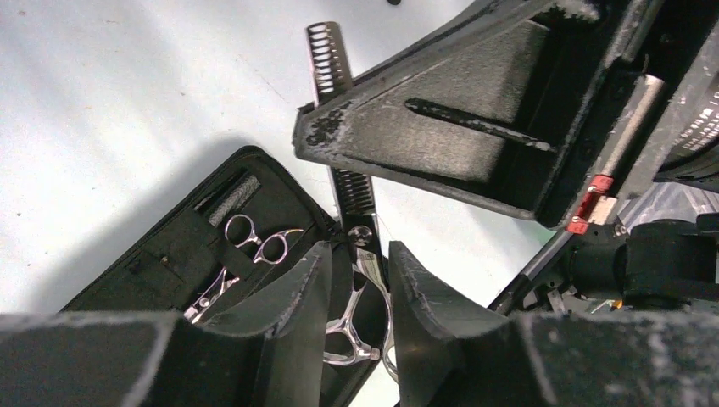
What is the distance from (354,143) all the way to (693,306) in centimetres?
36.0

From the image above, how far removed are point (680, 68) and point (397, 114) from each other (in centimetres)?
7.7

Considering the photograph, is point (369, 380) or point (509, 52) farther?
point (369, 380)

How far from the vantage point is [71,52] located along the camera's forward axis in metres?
0.29

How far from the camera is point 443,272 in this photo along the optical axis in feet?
1.25

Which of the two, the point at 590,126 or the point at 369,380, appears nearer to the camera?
the point at 590,126

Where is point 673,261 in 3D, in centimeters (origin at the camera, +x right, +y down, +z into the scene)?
(26.9, 5.0, 31.2)

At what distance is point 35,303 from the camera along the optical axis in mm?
260

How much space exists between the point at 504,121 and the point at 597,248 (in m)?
0.36

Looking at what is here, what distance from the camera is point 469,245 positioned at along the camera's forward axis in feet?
1.30

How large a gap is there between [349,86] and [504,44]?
0.157ft

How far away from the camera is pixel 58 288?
0.27 meters

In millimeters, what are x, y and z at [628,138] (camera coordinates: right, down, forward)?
(77, -19, 105)

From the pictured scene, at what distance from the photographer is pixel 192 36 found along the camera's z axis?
328 mm

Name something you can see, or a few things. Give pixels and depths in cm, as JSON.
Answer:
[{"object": "toothed scissors", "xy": [360, 236], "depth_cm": 13.3}]

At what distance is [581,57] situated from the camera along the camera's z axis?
10.6 centimetres

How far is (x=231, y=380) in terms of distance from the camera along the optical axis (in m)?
0.04
